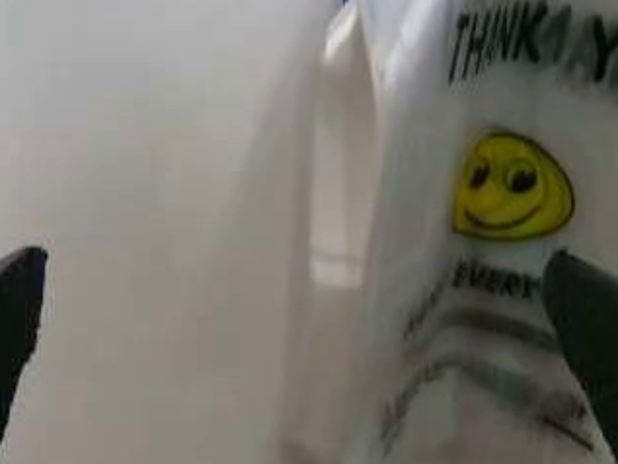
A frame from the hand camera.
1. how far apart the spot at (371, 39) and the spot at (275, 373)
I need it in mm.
About 218 mm
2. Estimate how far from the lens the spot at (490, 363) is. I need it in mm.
About 519 mm
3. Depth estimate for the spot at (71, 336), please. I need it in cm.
About 45.1 cm
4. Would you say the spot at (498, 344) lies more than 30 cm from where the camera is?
Yes
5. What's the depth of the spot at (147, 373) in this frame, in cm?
About 47.1 cm
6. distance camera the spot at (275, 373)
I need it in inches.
About 19.5 in
